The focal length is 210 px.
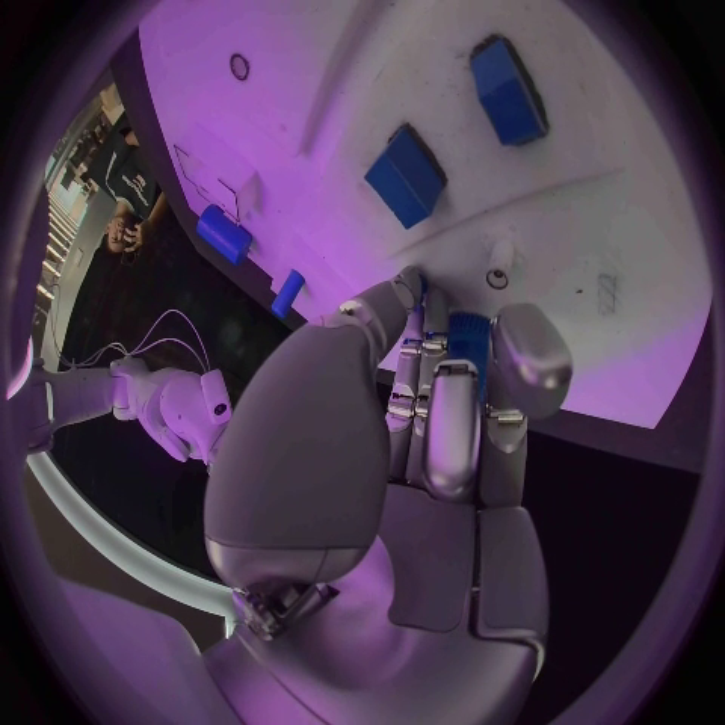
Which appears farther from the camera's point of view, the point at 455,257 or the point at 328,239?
the point at 328,239

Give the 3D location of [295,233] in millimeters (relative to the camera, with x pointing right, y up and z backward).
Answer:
(-55, 82, -144)

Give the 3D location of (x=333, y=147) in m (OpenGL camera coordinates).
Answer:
(-0.014, 0.077, -0.071)

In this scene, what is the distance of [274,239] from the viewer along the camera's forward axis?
16.8 cm

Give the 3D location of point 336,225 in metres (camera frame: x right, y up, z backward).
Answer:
(-0.018, 0.068, -0.115)

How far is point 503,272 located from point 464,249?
0.03 metres

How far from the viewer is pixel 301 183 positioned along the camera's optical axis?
0.10 meters

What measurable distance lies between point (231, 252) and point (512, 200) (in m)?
0.23

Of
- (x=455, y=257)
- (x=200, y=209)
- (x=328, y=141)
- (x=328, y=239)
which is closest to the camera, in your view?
(x=328, y=141)

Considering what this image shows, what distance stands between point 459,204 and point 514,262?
0.03 meters

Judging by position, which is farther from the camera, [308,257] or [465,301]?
[308,257]

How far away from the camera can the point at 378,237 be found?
0.10 meters

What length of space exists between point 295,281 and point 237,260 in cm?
8.1

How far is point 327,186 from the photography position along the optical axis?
90mm

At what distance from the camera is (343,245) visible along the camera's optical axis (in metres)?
0.13

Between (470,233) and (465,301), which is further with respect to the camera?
(465,301)

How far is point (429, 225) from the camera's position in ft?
0.25

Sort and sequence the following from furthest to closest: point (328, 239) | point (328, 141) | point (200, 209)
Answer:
point (200, 209) > point (328, 239) > point (328, 141)

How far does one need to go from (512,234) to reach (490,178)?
2.5 cm

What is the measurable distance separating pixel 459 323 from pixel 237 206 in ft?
0.54

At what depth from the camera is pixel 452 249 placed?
0.09 metres

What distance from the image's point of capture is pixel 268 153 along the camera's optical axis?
8.6 cm

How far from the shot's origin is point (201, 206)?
0.17 metres
